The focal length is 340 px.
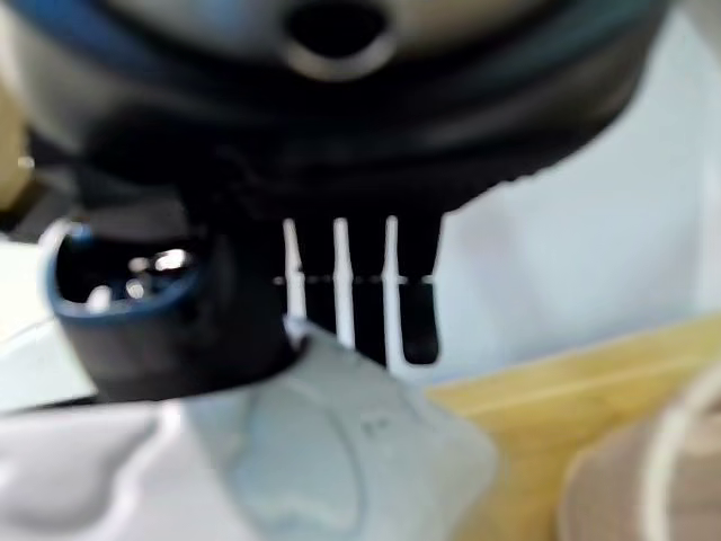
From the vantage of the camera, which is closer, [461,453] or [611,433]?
[461,453]

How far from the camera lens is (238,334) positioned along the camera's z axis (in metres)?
0.070

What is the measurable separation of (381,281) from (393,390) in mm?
46

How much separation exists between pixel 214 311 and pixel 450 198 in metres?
0.053

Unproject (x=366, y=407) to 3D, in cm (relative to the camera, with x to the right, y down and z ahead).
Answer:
(0.2, 2.9, 7.8)

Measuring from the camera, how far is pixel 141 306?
0.189ft

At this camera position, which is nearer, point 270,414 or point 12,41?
point 12,41

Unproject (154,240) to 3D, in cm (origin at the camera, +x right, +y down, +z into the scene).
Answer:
(-3.9, -0.8, 6.5)

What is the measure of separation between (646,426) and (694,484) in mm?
26

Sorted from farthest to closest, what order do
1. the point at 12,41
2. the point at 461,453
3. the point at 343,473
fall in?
the point at 461,453, the point at 343,473, the point at 12,41

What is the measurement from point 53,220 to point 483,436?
365 millimetres

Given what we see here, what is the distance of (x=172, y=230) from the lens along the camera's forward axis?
2.50 inches

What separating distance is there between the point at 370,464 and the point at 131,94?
0.236ft

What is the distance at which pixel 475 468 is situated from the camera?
8.9cm

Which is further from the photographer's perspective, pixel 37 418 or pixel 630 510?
pixel 630 510

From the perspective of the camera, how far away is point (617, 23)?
0.041m

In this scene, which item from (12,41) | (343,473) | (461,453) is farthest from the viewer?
(461,453)

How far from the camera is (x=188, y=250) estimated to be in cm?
6.4

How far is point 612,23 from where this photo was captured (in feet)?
0.135

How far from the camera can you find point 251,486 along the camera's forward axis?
0.055 metres

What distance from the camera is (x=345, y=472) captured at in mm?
62

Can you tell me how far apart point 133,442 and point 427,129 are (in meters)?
0.065

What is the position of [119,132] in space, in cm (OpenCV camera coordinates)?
(-3.5, -2.1, 4.9)
